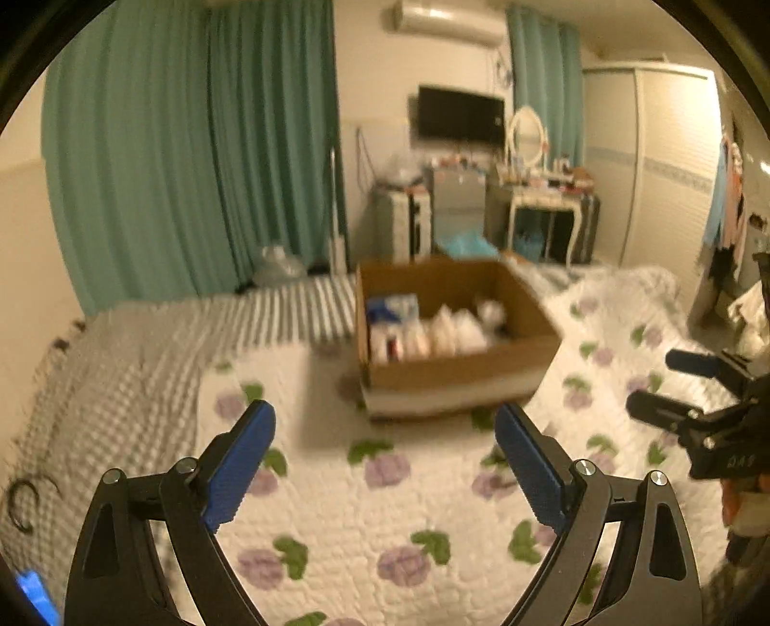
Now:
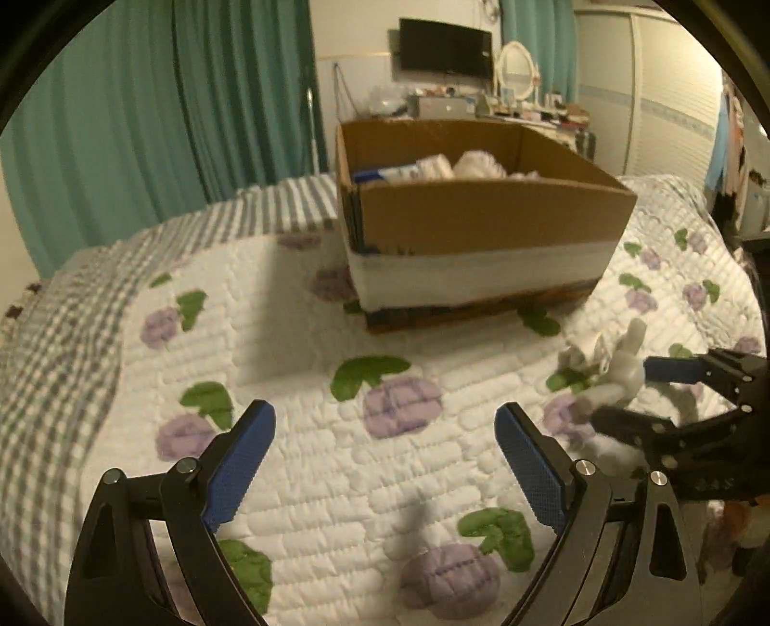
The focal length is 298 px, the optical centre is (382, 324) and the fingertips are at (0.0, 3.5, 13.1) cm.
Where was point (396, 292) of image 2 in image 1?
[387, 407]
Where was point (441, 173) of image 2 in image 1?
[419, 351]
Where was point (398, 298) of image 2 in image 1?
[388, 410]
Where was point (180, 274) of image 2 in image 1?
[240, 366]
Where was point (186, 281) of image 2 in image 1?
[246, 373]
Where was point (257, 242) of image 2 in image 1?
[296, 350]
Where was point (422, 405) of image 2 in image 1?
[398, 471]
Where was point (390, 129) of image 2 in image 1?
[396, 273]
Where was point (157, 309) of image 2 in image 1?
[227, 393]
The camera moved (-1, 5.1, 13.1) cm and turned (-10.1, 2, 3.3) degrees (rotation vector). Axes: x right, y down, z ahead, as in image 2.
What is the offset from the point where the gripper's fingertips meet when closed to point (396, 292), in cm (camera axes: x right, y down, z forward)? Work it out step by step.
In image 1: (387, 407)
Lens distortion: too large to triangulate
Estimated depth ≈ 17.6 cm
Right of the camera = (x - centre x) * depth / focal length = (396 - 382) * 17.6 / 298 = 0.8 cm
Down from the camera = (y - centre y) * depth / focal length = (292 - 324) * 17.6 / 298 = -1.9 cm
From the fingertips = (right, down, depth) - fingertips = (0.8, -1.9, 17.6) - (0.0, 3.5, 13.1) = (0.8, -5.4, 4.5) cm
Between the fingers? no
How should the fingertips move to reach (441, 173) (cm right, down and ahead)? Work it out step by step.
In image 1: (419, 351)
Lens distortion: too large to triangulate
Estimated depth ≈ 15.0 cm
Right of the camera ≈ 3.3 cm
Down from the camera ≈ -8.5 cm
From the fingertips = (right, down, depth) - fingertips = (3.3, -8.5, 15.0) - (0.0, 3.5, 13.1) = (3.3, -12.0, 1.9) cm
Between the fingers? no
